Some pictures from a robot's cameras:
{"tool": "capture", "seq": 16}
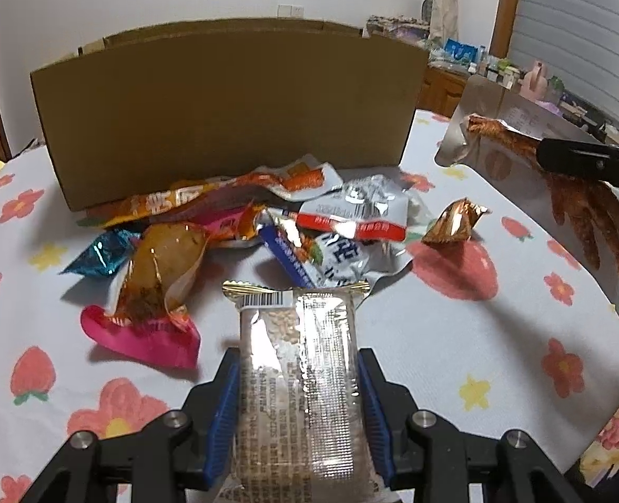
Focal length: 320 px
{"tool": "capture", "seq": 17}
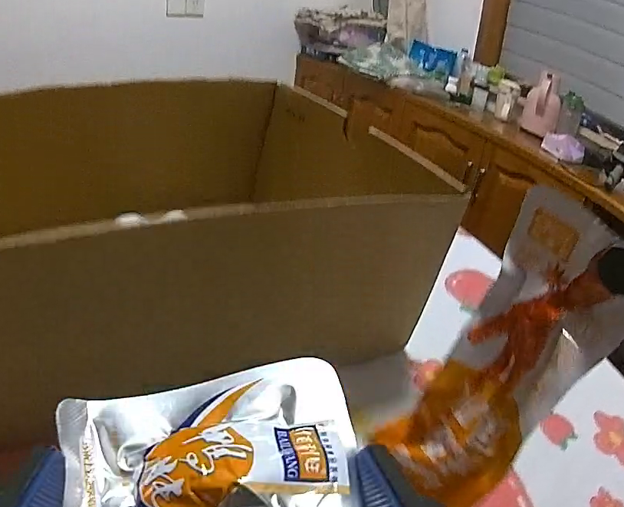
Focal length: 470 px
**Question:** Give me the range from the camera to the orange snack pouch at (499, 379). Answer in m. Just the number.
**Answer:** 0.178

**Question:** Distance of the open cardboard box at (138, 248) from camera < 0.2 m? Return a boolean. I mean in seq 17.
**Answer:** true

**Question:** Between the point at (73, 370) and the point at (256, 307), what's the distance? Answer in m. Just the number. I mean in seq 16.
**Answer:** 0.107

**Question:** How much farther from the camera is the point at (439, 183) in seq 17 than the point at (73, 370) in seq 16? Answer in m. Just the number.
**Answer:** 0.151

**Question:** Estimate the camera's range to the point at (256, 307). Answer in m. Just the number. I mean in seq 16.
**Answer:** 0.118

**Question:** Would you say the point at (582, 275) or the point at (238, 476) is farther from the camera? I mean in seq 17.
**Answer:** point at (582, 275)

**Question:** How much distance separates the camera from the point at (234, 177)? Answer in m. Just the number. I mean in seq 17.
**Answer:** 0.440

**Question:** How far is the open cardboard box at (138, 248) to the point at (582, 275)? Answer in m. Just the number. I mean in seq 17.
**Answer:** 0.171

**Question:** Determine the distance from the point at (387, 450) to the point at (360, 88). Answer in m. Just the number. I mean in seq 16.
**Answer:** 0.243

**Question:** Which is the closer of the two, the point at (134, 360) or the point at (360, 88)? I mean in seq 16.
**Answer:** point at (134, 360)

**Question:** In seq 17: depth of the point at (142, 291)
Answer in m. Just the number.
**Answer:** 0.176

